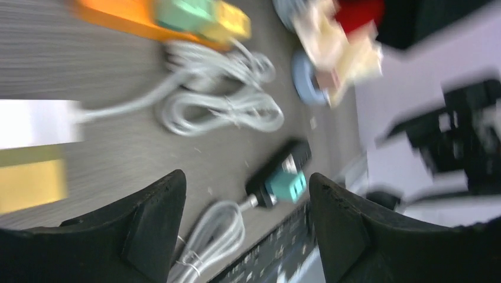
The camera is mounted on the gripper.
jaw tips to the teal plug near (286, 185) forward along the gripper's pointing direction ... 10 cm
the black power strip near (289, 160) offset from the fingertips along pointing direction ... 17 cm
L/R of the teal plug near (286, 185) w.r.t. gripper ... right
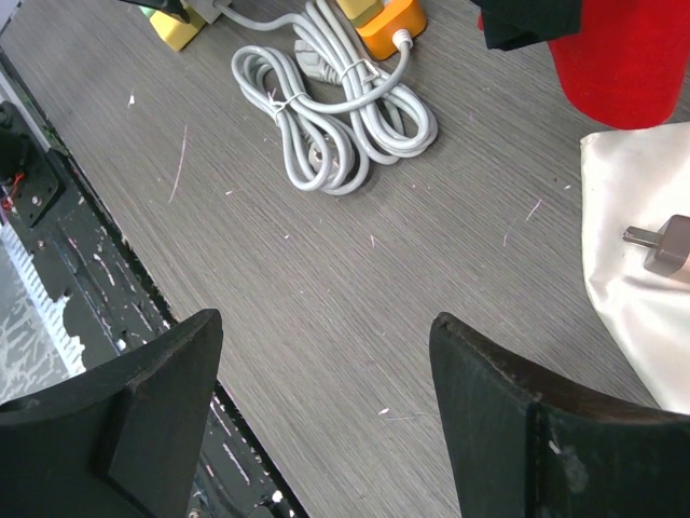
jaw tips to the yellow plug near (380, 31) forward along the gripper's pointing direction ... 27 cm
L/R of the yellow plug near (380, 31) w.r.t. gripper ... right
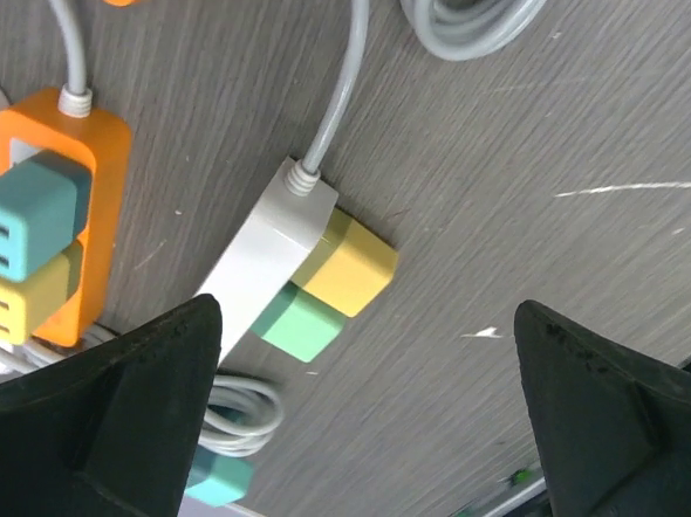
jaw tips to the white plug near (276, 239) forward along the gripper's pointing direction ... 6 cm
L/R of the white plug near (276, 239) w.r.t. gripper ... left
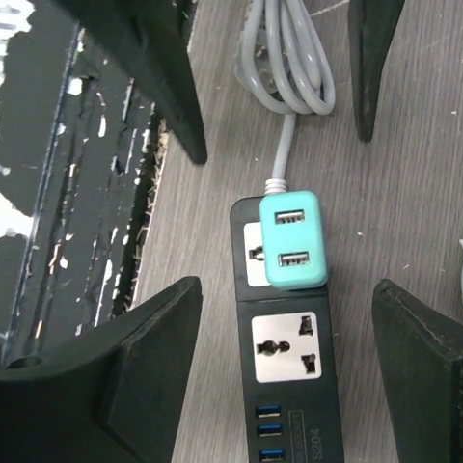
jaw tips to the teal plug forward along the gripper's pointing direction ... 4 cm
